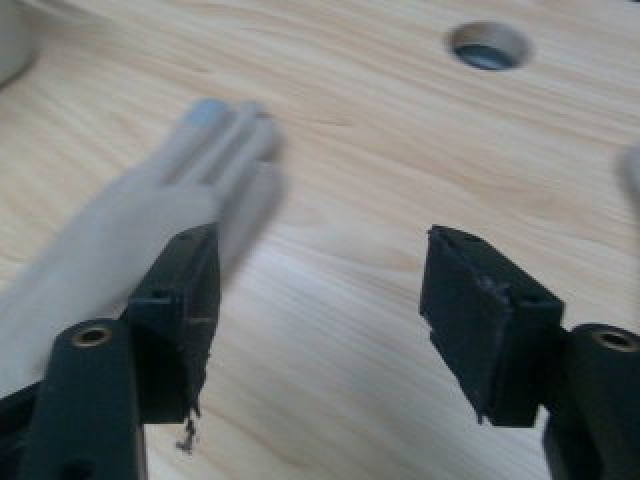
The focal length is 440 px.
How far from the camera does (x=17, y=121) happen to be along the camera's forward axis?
241mm

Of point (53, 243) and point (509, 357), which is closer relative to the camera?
point (509, 357)

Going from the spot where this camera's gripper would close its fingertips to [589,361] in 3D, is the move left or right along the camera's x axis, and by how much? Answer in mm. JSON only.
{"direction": "right", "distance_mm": 41}

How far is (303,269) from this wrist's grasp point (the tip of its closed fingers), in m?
0.08

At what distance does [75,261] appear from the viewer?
0.19 m

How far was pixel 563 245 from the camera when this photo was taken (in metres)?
0.20

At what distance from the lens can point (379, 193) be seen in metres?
0.22

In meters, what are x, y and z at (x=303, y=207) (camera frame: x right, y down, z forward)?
(-0.009, -0.016, 0.213)

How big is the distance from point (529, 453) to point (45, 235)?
225 mm

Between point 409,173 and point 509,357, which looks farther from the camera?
point 409,173

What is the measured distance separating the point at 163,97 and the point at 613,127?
0.817 feet

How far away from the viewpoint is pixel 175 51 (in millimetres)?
276

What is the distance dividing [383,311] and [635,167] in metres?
0.14

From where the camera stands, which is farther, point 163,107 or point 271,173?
point 163,107

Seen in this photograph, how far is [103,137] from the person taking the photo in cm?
23.5

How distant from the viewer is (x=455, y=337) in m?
0.09

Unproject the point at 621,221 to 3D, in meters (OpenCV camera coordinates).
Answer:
(0.137, -0.009, 0.211)

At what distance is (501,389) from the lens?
0.08m

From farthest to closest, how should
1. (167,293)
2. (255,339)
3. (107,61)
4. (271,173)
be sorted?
(107,61) → (271,173) → (255,339) → (167,293)

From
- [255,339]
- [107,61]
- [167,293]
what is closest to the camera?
[167,293]

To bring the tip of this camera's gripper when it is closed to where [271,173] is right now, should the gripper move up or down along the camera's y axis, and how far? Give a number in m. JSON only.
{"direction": "up", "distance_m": 0.040}

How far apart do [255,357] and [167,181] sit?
3.61 inches

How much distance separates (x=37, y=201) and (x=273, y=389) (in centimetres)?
15.6

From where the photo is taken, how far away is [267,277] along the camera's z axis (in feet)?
0.63

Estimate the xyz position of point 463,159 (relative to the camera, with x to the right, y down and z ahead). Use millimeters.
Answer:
(73, -42, 230)

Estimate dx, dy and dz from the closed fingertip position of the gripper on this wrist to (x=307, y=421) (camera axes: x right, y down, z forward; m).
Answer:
(-0.003, 0.061, 0.049)
